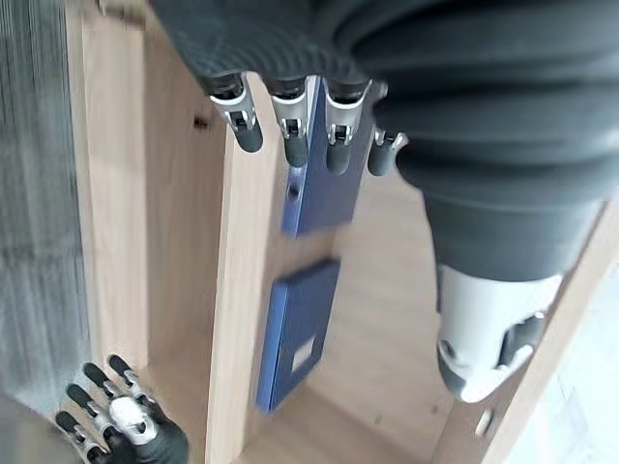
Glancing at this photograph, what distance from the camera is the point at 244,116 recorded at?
0.484 feet

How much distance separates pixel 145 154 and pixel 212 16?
0.745 meters

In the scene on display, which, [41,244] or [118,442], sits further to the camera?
[41,244]

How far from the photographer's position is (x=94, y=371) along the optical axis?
1.132 ft

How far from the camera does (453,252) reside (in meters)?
0.071

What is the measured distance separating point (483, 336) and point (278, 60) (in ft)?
0.291

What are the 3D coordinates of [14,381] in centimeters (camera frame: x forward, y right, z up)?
(66.0, -66.1, -29.0)

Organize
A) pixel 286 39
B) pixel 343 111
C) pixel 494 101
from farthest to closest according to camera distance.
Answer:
pixel 343 111
pixel 286 39
pixel 494 101

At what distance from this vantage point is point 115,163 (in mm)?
657

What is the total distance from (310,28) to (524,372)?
0.328 meters

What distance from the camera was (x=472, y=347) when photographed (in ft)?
0.269

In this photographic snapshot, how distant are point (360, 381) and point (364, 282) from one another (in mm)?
261

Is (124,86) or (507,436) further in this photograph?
(124,86)

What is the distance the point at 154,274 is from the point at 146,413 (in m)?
0.573

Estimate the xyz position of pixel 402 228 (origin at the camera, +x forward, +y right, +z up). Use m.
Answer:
(0.651, 0.187, 0.044)

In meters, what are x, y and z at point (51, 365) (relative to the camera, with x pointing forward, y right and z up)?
(0.719, -0.624, -0.277)

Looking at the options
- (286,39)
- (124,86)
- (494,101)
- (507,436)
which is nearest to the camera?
(494,101)

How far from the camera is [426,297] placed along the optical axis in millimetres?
655

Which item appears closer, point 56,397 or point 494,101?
point 494,101

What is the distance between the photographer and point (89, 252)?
662 millimetres

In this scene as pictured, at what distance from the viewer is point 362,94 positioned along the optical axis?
0.134 metres

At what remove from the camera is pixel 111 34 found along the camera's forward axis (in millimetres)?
573

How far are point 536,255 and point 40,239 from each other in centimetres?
84.4
